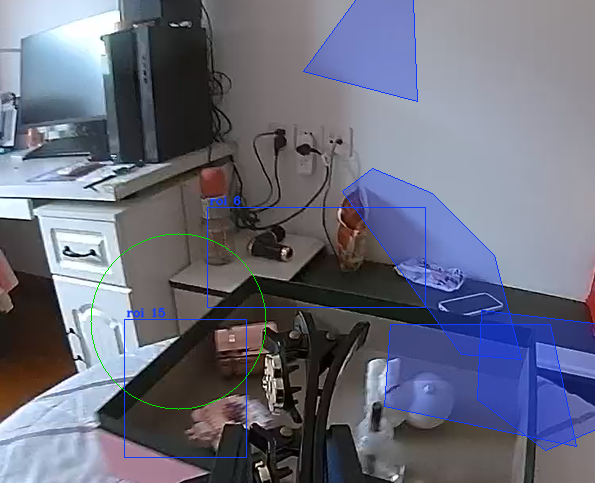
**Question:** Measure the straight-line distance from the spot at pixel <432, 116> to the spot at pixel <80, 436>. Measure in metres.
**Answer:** 1.14 m

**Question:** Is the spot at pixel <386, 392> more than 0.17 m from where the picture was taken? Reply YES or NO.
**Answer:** YES

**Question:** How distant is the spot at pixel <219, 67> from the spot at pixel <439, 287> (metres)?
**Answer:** 0.90 m

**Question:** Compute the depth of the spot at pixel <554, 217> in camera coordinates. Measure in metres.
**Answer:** 1.18 m

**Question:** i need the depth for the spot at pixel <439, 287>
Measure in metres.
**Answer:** 1.25 m

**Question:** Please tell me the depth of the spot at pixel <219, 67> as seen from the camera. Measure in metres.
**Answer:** 1.41 m

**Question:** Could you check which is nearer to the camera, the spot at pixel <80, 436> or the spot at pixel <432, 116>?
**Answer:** The spot at pixel <80, 436>

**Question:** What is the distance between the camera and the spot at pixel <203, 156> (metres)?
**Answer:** 1.34 m

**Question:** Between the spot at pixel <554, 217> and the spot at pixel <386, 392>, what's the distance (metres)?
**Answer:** 1.06 m

